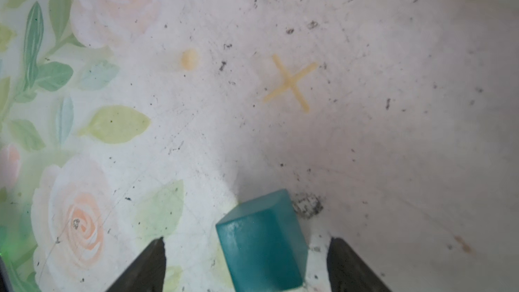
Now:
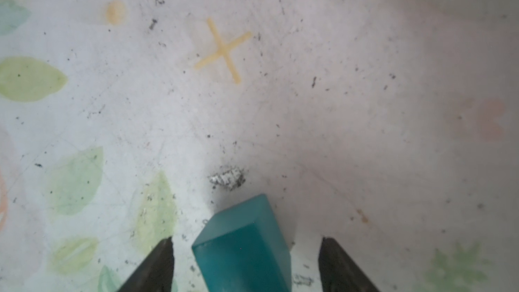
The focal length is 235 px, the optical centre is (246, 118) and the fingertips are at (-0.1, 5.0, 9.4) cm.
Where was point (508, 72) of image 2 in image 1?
out of view
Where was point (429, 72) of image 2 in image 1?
out of view
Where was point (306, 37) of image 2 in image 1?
[375, 61]
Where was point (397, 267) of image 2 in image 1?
out of view
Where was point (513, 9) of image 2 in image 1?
out of view
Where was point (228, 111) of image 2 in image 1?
[299, 139]
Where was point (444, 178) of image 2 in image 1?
out of view
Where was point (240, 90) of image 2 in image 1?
[309, 118]
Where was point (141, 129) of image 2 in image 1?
[216, 162]
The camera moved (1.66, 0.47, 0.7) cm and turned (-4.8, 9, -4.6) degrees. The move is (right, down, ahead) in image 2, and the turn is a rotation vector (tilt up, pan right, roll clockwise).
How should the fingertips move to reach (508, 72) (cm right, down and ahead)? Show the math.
Match in image 1: out of view, so can't triangulate
Depth by eye ≈ 9.6 cm
Right of the camera = (x − centre x) × depth ÷ focal length = (508 − 246) × 9.6 ÷ 235 = 10.7 cm
Down from the camera = (y − centre y) × depth ÷ focal length = (72 − 118) × 9.6 ÷ 235 = -1.9 cm
From the fingertips = (right, down, depth) − fingertips = (10.7, -1.9, 9.6) − (-0.1, 5.0, 9.4) = (10.8, -6.9, 0.2) cm
Would the fingertips close on that exact spot? no
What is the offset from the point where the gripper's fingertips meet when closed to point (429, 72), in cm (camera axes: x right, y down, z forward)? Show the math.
Match in image 1: out of view, so can't triangulate
Depth by eye ≈ 10.1 cm
Right of the camera = (x − centre x) × depth ÷ focal length = (429 − 246) × 10.1 ÷ 235 = 7.9 cm
Down from the camera = (y − centre y) × depth ÷ focal length = (72 − 118) × 10.1 ÷ 235 = -2.0 cm
From the fingertips = (right, down, depth) − fingertips = (7.9, -2.0, 10.1) − (-0.1, 5.0, 9.4) = (8.0, -7.0, 0.7) cm
Would the fingertips close on that exact spot? no
